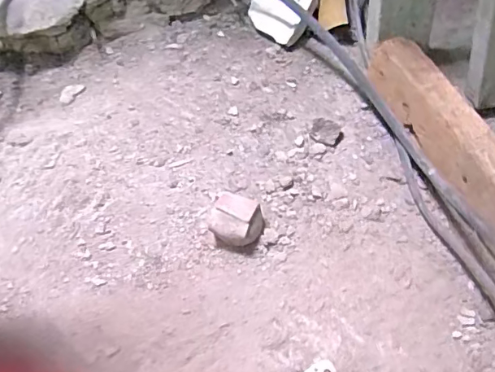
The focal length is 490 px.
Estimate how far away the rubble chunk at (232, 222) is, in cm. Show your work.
Edge pixels: (207, 219), (263, 219)
Real span ≈ 6.6 cm
Apparent span = 263 - 207 = 56 px
Depth = focal length * real span / apparent span = 490 * 6.6 / 56 = 57.8 cm
